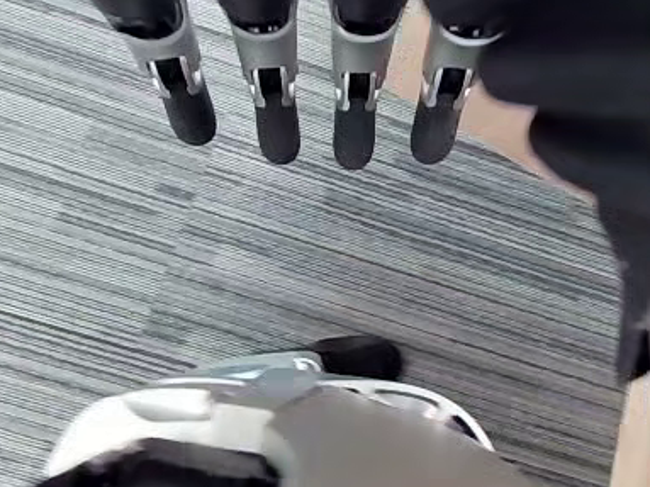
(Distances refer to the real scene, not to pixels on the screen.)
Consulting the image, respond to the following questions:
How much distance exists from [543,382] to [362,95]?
0.587 meters

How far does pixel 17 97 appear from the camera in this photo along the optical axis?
62.9 cm

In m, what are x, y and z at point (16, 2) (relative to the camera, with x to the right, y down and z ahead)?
(-0.384, -0.301, 0.654)

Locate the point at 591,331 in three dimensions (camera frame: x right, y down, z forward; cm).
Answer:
(34.2, 11.2, 64.9)

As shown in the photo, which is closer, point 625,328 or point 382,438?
point 625,328

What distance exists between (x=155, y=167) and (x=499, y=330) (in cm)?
46.9

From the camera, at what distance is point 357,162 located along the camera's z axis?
0.585ft

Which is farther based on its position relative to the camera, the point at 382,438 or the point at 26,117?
the point at 26,117

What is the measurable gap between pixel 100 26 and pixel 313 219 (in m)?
0.363

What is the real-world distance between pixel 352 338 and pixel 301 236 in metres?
0.138

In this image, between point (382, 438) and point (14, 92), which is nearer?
point (382, 438)

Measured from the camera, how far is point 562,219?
2.213 ft

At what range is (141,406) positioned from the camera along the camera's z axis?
0.155 meters

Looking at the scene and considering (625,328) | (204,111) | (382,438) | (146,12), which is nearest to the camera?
(625,328)

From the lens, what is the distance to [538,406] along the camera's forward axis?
623mm

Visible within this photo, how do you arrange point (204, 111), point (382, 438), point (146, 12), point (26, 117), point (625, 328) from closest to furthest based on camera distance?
point (625, 328)
point (146, 12)
point (382, 438)
point (204, 111)
point (26, 117)

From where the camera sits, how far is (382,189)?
2.150ft

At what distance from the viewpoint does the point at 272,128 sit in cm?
17.6

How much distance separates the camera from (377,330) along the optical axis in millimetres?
619

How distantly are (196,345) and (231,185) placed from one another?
19.6 centimetres

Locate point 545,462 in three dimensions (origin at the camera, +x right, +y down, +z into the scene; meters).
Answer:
(0.266, 0.263, 0.610)

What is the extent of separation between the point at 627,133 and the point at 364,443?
89 mm

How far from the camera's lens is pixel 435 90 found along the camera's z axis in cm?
12.3
